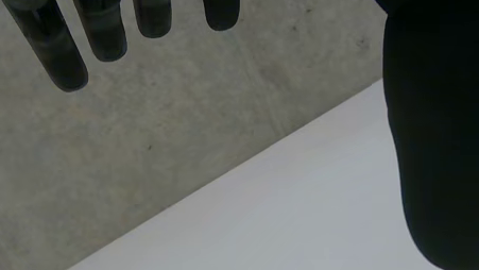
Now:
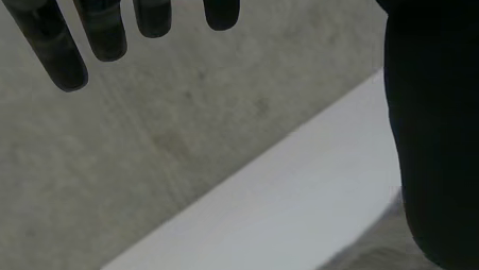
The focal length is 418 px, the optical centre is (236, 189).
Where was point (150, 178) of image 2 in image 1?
[254, 106]
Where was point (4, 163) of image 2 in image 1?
[132, 81]
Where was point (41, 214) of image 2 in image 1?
[160, 130]
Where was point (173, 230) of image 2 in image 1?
[275, 154]
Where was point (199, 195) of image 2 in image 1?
[296, 126]
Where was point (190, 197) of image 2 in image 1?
[288, 127]
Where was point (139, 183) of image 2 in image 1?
[244, 110]
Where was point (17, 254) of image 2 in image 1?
[138, 164]
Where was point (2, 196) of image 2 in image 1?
[129, 111]
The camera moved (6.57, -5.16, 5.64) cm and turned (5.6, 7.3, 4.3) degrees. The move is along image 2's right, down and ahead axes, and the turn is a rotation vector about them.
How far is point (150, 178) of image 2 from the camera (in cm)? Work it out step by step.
Match in image 1: (254, 106)
Lens distortion: small
Without the rotation = (254, 106) rotated by (-5.6, -7.3, -4.3) degrees = (196, 148)
Shift in x = 196 - 150 = 46 px
Pixels from centre = 196 - 236 = -40 px
Depth = (focal length × move right - pixels from centre × move ahead) / shift = (418 × 6.57 - (-40) × 5.64) / 46 = (2746.26 - (-225.6)) / 46 = 2971.86 / 46 = 64.6 cm
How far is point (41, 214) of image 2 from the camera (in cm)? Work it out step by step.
Match in image 1: (160, 130)
Lens distortion: small
Without the rotation = (160, 130) rotated by (-5.6, -7.3, -4.3) degrees = (101, 178)
Shift in x = 101 - 41 = 60 px
Pixels from centre = 101 - 236 = -135 px
Depth = (focal length × move right - pixels from centre × move ahead) / shift = (418 × 6.57 - (-135) × 5.64) / 60 = (2746.26 - (-761.4)) / 60 = 3507.66 / 60 = 58.5 cm
